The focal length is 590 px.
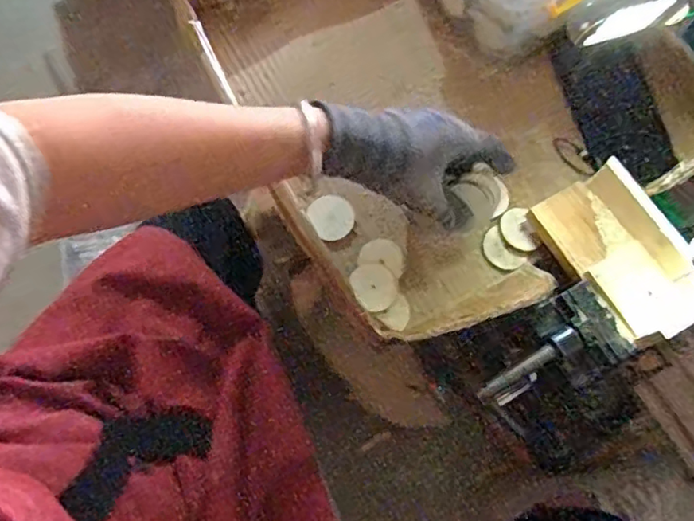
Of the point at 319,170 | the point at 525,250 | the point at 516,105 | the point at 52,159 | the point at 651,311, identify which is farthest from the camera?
the point at 516,105

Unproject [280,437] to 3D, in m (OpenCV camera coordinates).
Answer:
(-0.057, 0.153, 0.506)

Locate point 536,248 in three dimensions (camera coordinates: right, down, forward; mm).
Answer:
(172, -11, 532)

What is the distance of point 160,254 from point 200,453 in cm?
20.6

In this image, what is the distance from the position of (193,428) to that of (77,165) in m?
0.25

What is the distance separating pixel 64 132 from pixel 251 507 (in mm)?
319

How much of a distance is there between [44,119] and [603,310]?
43.1 cm

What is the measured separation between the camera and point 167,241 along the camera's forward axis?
0.60 metres

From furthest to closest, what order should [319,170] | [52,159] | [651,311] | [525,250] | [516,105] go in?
[516,105], [525,250], [651,311], [319,170], [52,159]

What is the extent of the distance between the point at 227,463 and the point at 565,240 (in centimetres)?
34.9

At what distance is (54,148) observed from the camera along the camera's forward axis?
1.118 feet

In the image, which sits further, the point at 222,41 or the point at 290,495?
the point at 222,41

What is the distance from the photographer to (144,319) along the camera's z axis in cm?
54.8

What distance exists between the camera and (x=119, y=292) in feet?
1.87

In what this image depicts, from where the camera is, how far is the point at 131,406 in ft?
1.69

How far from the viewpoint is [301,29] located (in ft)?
2.00

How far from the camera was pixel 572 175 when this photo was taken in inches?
22.00

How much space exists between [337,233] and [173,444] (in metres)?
0.23

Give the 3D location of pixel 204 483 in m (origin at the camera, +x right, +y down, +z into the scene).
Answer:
(-0.117, 0.184, 0.482)

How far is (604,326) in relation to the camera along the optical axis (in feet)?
1.58

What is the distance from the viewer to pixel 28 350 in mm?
540

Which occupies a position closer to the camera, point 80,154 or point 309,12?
point 80,154

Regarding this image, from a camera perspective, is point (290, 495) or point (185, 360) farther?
point (185, 360)
